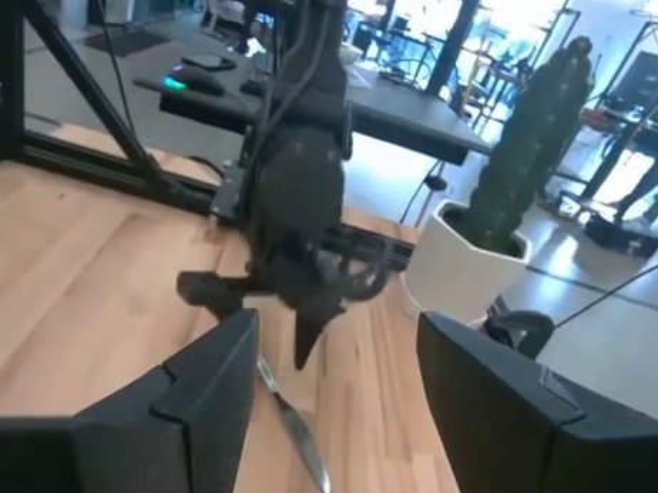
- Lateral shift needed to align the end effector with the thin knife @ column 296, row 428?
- left: 1.8 centimeters
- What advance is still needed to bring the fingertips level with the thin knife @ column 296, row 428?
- 23.8 centimeters
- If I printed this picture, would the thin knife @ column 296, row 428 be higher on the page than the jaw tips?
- no
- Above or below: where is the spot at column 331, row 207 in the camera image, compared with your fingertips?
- above
